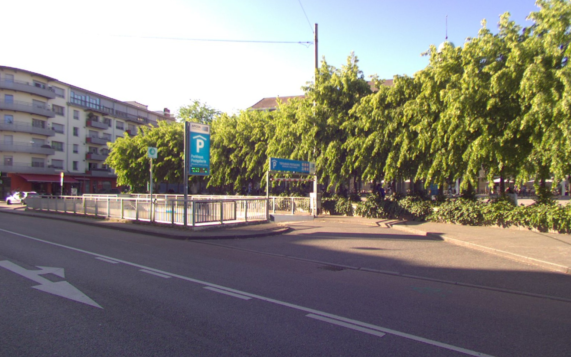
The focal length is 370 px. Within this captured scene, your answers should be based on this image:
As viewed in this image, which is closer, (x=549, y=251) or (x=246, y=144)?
(x=549, y=251)

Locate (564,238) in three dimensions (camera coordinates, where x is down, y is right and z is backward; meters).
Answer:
(1.69, 8.15, -10.92)

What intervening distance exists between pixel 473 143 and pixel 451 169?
120 centimetres

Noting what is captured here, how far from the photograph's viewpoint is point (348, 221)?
1785 centimetres

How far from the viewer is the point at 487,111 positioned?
13369 millimetres

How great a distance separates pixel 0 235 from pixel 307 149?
46.2 ft

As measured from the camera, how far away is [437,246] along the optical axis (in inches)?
405

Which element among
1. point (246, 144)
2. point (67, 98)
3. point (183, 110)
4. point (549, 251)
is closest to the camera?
point (549, 251)

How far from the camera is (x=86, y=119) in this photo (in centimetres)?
6416

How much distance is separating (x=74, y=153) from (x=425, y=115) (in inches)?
2450

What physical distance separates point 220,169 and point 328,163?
12.1 meters

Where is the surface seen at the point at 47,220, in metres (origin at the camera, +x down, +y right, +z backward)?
(2.23, -13.04, -20.11)

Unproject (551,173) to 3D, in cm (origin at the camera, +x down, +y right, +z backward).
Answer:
(-15, 861, -1209)

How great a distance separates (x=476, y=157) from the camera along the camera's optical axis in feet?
44.4

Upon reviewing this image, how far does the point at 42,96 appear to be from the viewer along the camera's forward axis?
179ft

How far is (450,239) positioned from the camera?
11070mm

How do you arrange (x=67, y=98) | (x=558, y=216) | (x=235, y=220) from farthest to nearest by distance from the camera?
(x=67, y=98) > (x=235, y=220) > (x=558, y=216)

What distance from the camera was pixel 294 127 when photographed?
2005 centimetres

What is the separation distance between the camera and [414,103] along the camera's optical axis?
15.9m

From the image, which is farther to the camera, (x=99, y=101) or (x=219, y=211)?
(x=99, y=101)

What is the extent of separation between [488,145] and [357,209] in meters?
7.27

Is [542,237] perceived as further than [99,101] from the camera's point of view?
No

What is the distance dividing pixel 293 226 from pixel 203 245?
6.49 m
